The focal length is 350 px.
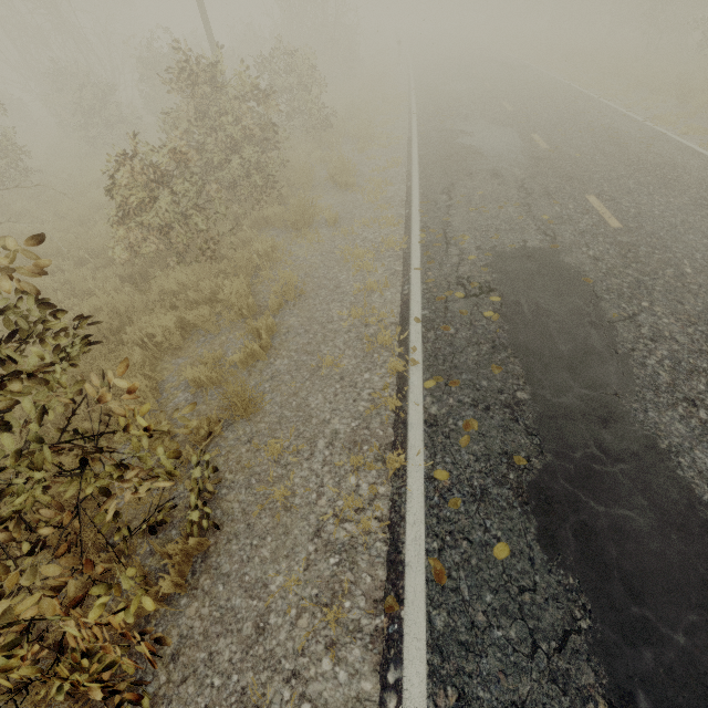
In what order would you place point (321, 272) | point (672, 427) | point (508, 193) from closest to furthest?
point (672, 427) < point (321, 272) < point (508, 193)

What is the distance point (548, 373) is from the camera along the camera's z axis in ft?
14.0

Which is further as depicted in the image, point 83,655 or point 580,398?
point 580,398

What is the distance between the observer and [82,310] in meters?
6.12

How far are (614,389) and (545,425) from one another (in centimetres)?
97

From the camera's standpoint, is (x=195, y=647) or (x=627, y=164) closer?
(x=195, y=647)

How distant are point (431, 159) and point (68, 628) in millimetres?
11878

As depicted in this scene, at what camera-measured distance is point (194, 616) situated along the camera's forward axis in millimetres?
3039

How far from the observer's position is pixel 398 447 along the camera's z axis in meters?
3.90

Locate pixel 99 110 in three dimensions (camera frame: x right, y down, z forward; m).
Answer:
(-10.69, -10.22, 14.84)

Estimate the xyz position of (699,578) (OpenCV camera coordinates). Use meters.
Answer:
(2.62, 1.70, 2.68)

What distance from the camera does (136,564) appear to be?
300 centimetres

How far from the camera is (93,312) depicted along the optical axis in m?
6.21

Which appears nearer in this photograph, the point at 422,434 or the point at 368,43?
the point at 422,434

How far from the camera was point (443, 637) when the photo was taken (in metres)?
2.65

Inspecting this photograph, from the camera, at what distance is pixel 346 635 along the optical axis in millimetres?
2828

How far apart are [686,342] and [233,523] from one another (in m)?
5.66

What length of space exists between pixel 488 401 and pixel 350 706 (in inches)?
117

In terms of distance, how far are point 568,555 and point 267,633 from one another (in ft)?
8.36

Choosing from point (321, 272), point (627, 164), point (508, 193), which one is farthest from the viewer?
point (627, 164)

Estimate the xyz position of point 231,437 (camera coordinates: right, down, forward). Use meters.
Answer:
(-1.49, 1.02, 4.33)

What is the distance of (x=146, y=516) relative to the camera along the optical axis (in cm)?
372
